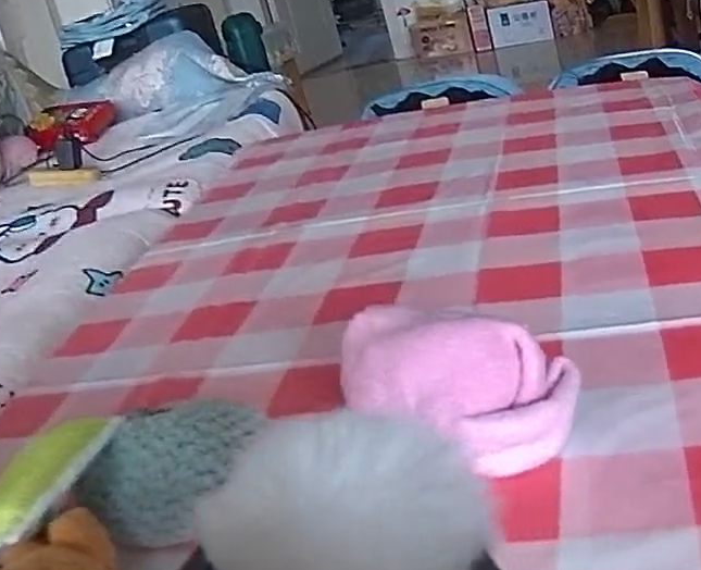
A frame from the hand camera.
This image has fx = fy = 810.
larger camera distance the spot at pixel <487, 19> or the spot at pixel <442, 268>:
spot at pixel <487, 19>
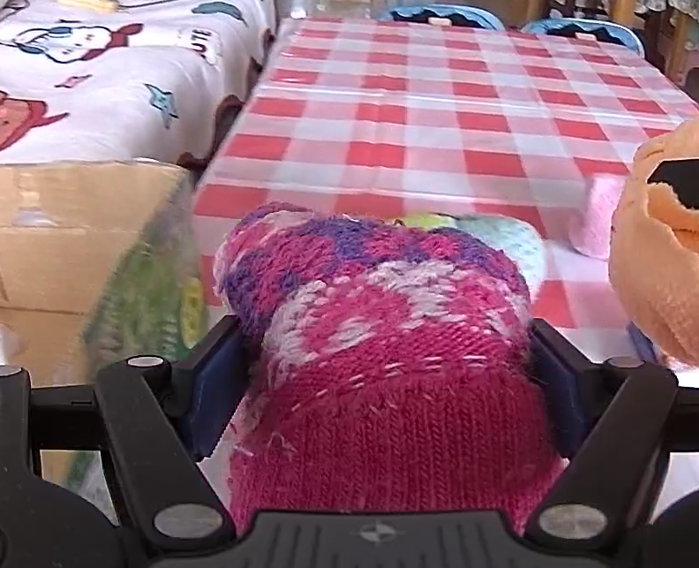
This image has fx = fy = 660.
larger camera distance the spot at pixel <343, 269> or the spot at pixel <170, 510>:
spot at pixel <343, 269>
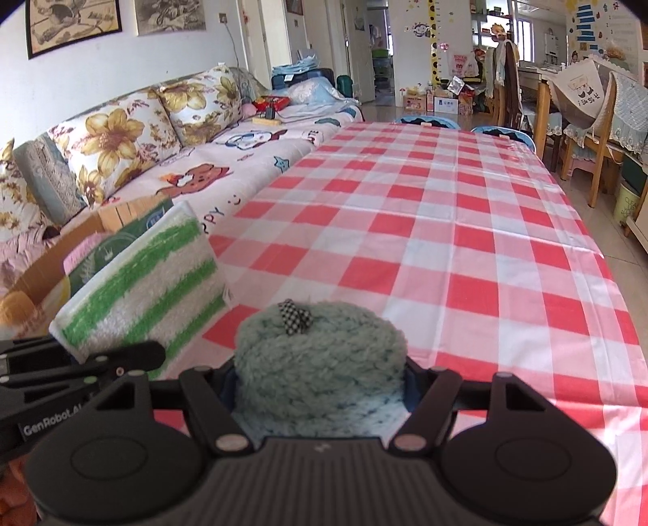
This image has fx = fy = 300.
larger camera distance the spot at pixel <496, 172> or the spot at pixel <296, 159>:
spot at pixel <296, 159>
